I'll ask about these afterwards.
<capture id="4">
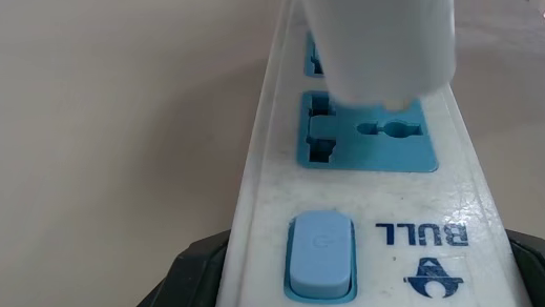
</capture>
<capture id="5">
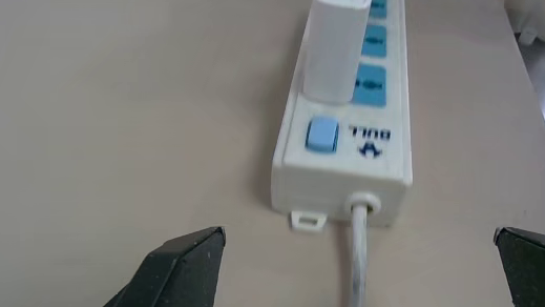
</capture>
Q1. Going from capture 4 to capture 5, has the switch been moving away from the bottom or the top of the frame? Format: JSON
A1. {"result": "the bottom"}

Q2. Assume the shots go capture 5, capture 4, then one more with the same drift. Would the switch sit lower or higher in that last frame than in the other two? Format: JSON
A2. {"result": "lower"}

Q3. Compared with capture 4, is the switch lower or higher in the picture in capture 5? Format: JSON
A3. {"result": "higher"}

